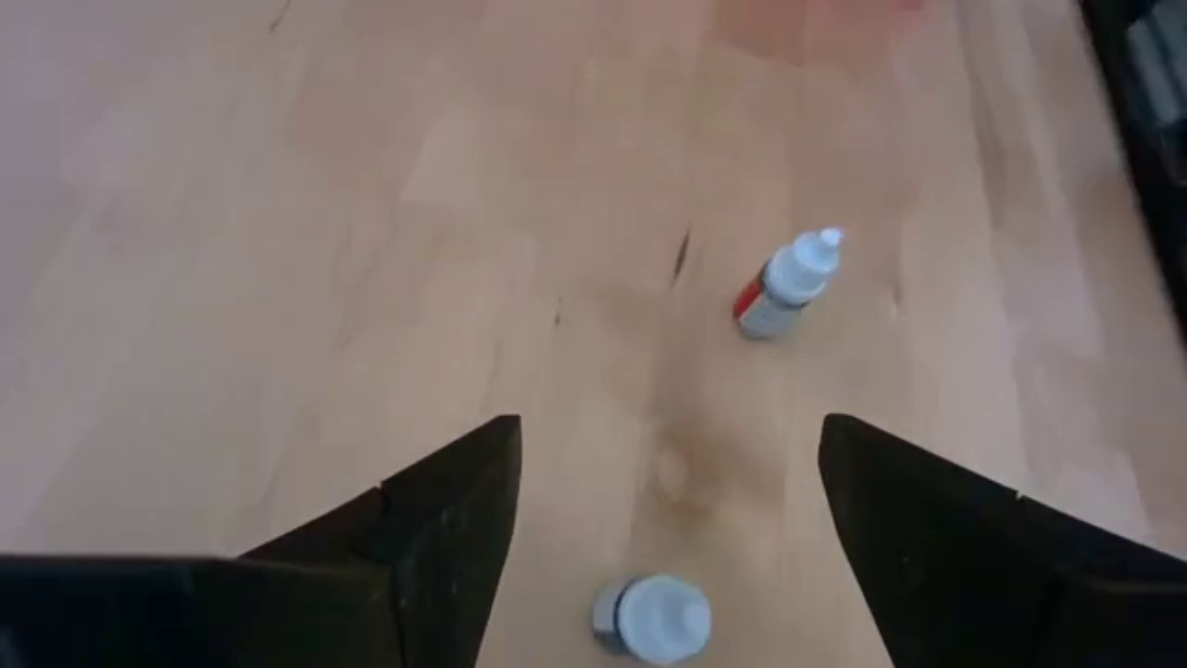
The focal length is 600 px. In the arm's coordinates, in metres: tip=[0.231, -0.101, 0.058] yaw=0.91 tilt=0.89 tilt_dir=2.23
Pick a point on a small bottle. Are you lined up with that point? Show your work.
Small bottle: at (651, 618)
Where the gripper would land, going straight down: (562, 523)
Error right in the picture ≈ 0.012 m
Error up in the picture ≈ -0.026 m
Picture right, in the arm's axes = (cos(yaw), sin(yaw)) = (cos(0.91), sin(0.91)) = (0.614, 0.790)
Picture up, in the arm's axes = (-sin(yaw), cos(yaw)) = (-0.790, 0.614)
Move = error right · picture right + error up · picture up = 0.012 · (0.614, 0.790) + (-0.026) · (-0.790, 0.614) = (0.028, -0.006) m
New position = tip + move = (0.231, -0.101) + (0.028, -0.006) = (0.259, -0.107) m
Length of the move = √(0.028² + (-0.006)²) = 0.029 m
Lined up (within 0.02 m)? 0.029 ≥ 0.02, so no
